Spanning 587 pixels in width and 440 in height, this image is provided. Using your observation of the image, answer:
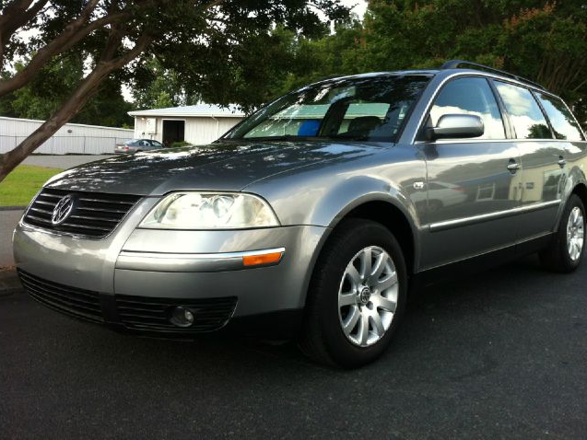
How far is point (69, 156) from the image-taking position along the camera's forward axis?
34.8 m

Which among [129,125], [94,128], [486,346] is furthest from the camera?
[129,125]

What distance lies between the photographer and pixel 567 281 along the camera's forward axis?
5104 millimetres

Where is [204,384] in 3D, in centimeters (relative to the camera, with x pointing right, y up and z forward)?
(-45, -82, 278)

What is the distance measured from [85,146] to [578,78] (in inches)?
1399

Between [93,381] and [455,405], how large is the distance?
1.77m

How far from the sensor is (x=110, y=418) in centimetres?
243

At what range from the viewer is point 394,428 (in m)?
2.39

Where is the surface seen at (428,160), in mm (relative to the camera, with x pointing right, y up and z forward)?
(806, 356, 3350)

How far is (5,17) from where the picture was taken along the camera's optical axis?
4.96 meters

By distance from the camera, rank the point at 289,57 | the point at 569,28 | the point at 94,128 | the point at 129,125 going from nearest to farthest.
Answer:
the point at 289,57 < the point at 569,28 < the point at 94,128 < the point at 129,125

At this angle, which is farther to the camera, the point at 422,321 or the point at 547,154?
the point at 547,154

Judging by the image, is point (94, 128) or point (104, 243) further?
point (94, 128)

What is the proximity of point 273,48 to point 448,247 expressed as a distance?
14.8 feet

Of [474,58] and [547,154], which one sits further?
[474,58]

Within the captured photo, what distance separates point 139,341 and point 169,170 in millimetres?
1177

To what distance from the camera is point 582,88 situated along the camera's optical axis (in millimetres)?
18039

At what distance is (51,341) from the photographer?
338cm

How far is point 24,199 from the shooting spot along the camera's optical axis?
33.6 ft

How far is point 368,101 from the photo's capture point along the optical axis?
3770 millimetres

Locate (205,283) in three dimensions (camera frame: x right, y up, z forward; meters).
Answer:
(-0.38, -0.27, 2.40)

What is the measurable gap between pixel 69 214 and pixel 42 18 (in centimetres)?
496

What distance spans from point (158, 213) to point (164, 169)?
0.36 meters
